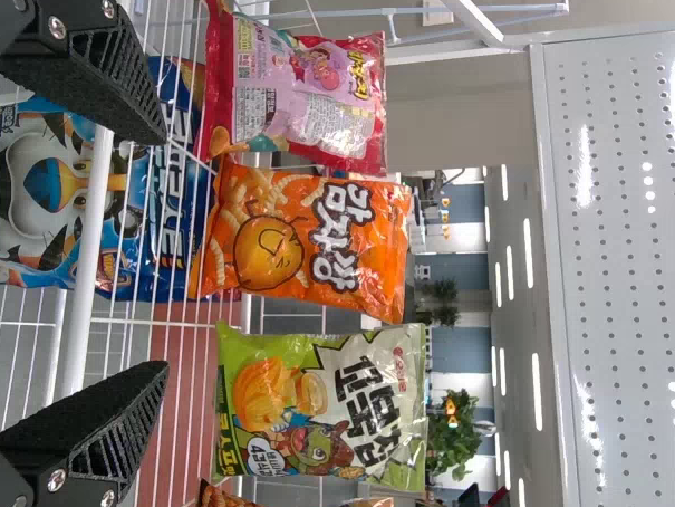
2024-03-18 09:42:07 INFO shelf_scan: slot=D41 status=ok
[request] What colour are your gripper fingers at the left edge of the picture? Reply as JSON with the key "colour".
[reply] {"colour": "black"}
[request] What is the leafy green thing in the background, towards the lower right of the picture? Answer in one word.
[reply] Plant
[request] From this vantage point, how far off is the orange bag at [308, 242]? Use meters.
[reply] The depth of the orange bag at [308, 242] is 0.453 metres.
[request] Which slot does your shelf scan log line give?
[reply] Slot D41
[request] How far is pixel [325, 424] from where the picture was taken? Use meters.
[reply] In this image, the depth of pixel [325, 424] is roughly 0.429 metres.
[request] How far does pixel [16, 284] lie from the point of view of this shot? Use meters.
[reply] Looking through the camera, pixel [16, 284] is about 0.487 metres away.
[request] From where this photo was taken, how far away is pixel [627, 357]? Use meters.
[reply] Along the camera's viewing axis, pixel [627, 357] is 0.418 metres out.
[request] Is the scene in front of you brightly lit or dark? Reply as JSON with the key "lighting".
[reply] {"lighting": "brightly lit"}
